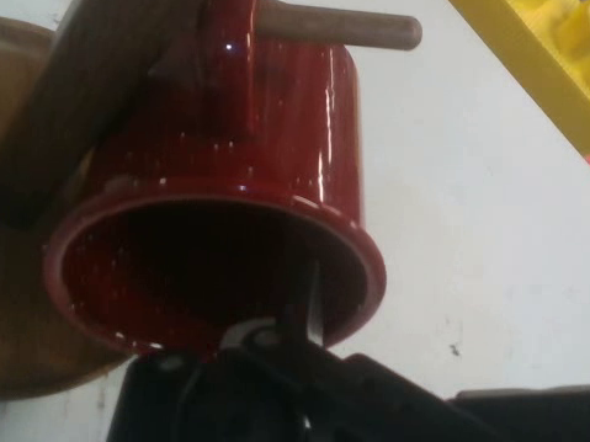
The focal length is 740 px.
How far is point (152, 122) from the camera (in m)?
0.209
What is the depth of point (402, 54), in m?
0.483
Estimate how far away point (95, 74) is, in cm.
19.8
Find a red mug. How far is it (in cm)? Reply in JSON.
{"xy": [226, 180], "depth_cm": 18.9}
